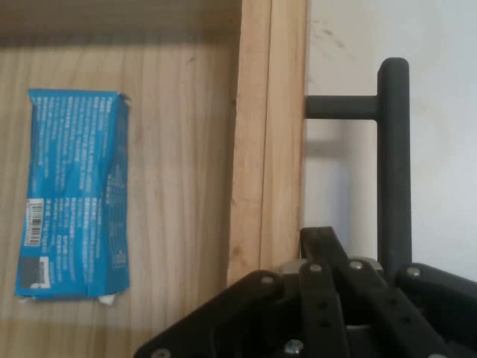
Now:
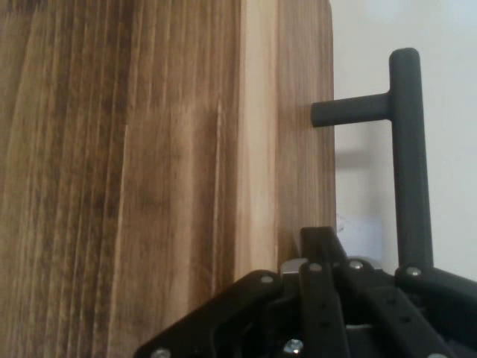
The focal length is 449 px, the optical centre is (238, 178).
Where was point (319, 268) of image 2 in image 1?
on the gripper
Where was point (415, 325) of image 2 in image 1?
on the gripper
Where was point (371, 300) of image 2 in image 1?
on the gripper
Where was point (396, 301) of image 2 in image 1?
on the gripper
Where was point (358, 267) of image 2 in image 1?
on the gripper
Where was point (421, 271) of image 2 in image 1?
on the gripper
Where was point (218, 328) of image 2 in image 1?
on the gripper
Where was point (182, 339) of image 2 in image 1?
on the gripper
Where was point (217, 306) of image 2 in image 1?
on the gripper
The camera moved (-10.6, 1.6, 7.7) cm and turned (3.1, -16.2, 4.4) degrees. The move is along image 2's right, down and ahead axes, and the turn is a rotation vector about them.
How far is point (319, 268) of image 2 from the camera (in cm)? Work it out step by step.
Same point in image 1: it moves with the camera, so can't triangulate
Depth by eye ≈ 13.3 cm
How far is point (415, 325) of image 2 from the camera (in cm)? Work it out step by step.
Same point in image 1: it moves with the camera, so can't triangulate
Depth by eye ≈ 10.1 cm
